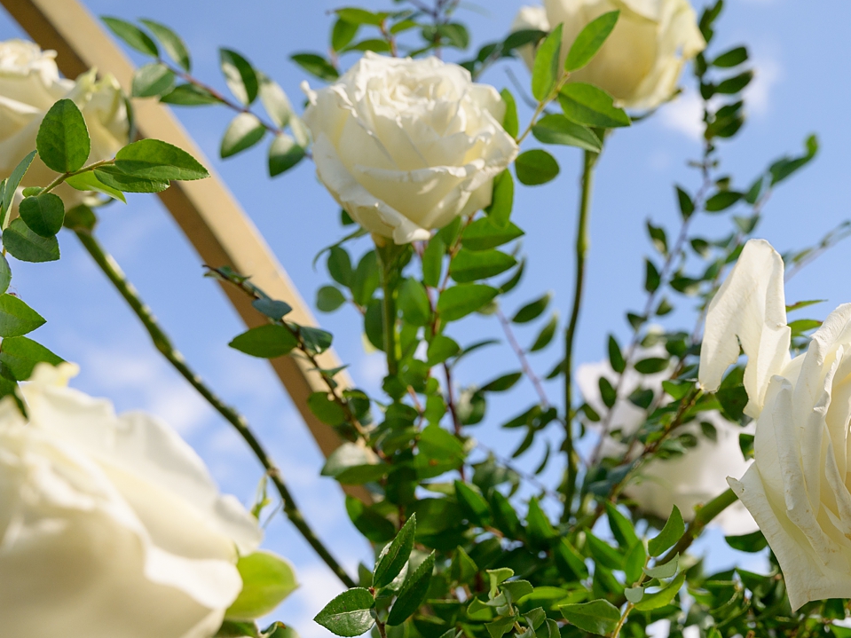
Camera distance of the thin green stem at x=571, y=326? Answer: Approx. 50.0 centimeters.
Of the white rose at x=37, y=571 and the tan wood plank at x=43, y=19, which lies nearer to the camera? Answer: The white rose.
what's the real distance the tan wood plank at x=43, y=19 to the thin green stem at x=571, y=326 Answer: Approx. 48.2 centimeters.
